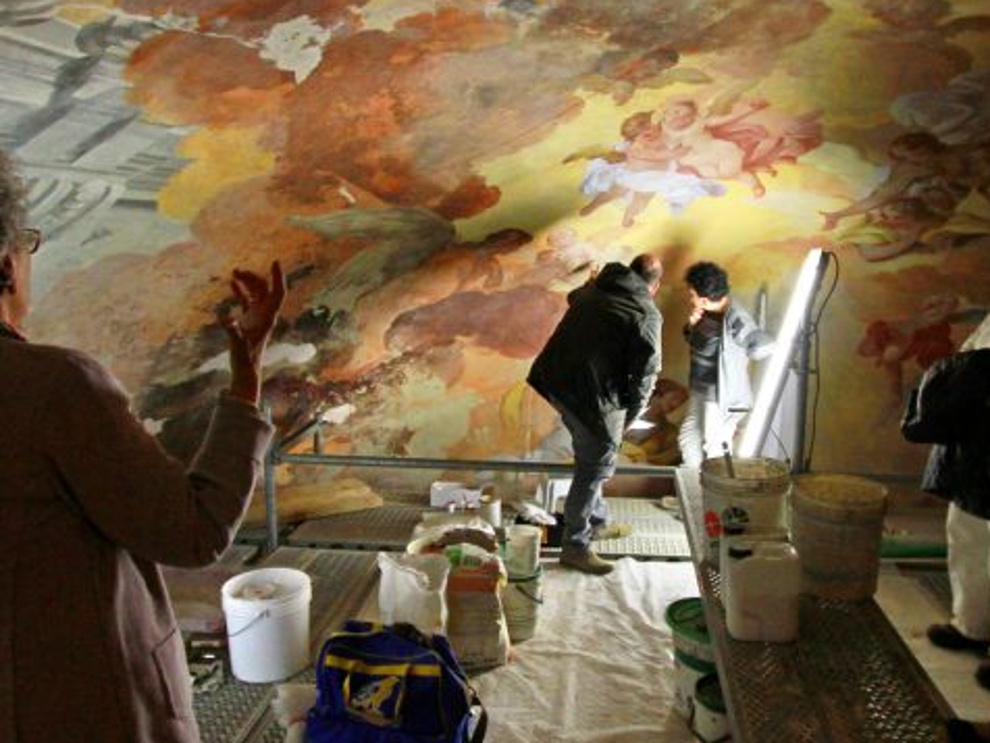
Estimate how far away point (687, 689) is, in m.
3.545
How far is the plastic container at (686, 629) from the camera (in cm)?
356.4
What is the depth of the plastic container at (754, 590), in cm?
271.7
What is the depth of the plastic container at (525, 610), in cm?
440.2
